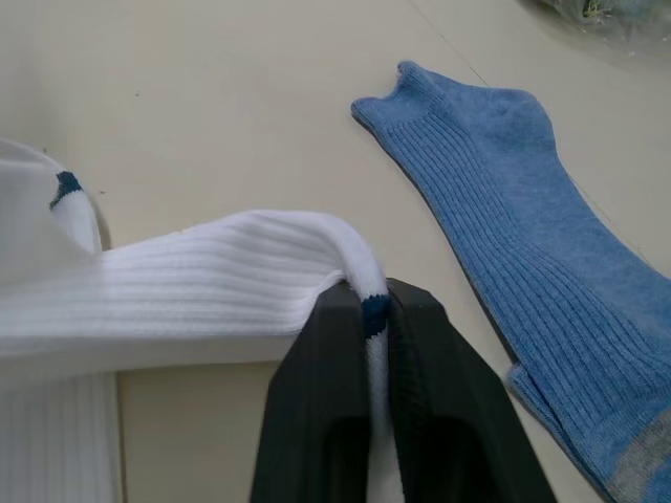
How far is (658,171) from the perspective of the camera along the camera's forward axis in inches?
8.39

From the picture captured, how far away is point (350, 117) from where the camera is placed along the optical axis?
189mm

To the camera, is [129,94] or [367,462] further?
[129,94]

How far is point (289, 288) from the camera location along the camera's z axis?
0.318 feet

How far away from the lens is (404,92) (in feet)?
0.658

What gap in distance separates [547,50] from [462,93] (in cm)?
11.7

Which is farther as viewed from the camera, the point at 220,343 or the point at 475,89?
the point at 475,89

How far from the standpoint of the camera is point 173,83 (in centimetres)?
17.8

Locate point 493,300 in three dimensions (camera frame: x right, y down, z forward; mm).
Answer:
(54, 17, 141)

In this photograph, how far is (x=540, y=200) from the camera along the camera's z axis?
0.170 metres

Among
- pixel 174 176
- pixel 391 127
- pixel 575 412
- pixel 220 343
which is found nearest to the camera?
pixel 220 343

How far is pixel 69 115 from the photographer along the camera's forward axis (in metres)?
0.157

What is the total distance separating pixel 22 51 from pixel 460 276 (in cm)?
20.4

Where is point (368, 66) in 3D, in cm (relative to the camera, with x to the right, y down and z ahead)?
(1.7, -9.7, 21.5)

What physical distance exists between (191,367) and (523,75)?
24.4 cm

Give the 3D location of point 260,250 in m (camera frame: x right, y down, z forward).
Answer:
(-0.018, 0.000, 0.098)

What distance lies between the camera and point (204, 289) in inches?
3.69

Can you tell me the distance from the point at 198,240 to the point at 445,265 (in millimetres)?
91

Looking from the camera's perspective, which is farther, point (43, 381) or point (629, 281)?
point (629, 281)

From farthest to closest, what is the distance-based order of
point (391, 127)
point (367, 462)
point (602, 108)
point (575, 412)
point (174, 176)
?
point (602, 108) > point (391, 127) > point (174, 176) > point (575, 412) > point (367, 462)

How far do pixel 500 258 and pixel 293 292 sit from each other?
0.290 ft

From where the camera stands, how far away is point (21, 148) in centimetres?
13.7

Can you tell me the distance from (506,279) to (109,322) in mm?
123
